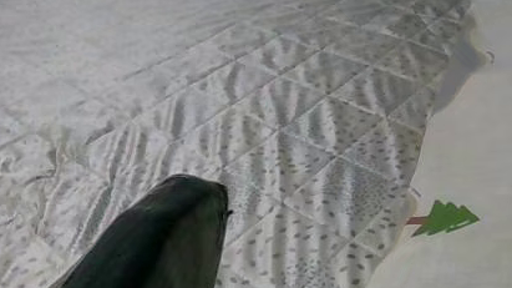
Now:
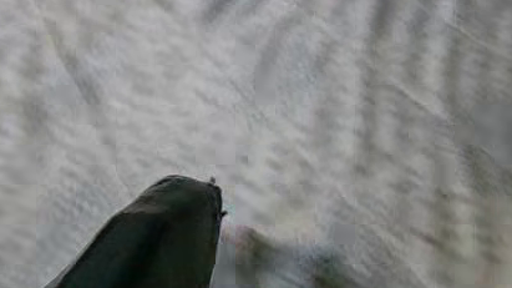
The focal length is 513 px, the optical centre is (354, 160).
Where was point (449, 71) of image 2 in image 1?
[278, 250]
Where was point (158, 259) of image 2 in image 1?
on the gripper
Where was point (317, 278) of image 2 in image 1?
out of view
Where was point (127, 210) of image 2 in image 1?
on the gripper
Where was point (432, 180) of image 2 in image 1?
out of view
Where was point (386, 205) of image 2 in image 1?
out of view
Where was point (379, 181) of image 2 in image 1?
out of view
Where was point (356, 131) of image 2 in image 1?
out of view
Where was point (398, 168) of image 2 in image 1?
out of view
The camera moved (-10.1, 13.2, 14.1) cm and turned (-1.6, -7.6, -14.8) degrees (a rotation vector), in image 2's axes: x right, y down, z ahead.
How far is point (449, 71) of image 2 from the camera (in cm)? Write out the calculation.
Same point in image 1: (278, 250)
Lens distortion: small
Corrected for the turn = (278, 250) rotated by (1.6, 7.6, 14.8) degrees = (328, 221)
Shift in y = 221 - 71 = 150 px
Pixels from centre = 221 - 160 = 61 px
Depth = (focal length · move down - pixels from centre · move ahead) / shift = (513 · 13.2 - 61 · 14.1) / 150 = (6771.6 - 860.1) / 150 = 5911.5 / 150 = 39.4 cm
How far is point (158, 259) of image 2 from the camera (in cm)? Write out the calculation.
Same point in image 1: it moves with the camera, so can't triangulate
Depth ≈ 7.0 cm
